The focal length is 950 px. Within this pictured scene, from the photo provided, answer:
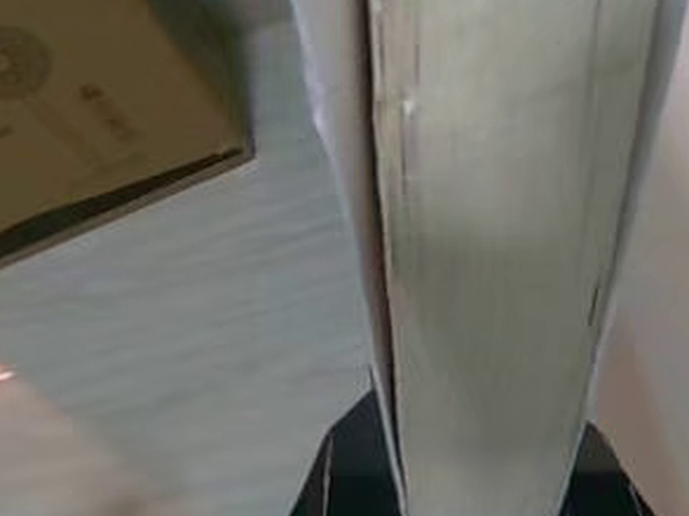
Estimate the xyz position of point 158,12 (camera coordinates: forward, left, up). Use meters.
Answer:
(0.926, 0.178, 0.235)

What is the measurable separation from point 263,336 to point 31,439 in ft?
0.866

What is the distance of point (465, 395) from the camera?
6.3 centimetres

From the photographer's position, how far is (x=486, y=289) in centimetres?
6.0

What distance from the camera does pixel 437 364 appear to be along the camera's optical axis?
6.2cm

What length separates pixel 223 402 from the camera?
2.991 feet

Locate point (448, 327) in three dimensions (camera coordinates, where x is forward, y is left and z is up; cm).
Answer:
(6.1, -0.7, -0.4)

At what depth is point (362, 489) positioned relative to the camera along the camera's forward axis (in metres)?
0.075

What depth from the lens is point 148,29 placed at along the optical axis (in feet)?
3.056

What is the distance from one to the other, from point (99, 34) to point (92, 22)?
14 mm

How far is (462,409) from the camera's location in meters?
0.063

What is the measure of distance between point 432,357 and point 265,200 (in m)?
0.951

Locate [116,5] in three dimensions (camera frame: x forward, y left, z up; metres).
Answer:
(0.904, 0.213, 0.235)

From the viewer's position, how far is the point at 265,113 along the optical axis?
1.062 metres

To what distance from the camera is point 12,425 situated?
98.0 cm

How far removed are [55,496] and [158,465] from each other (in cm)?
11.3
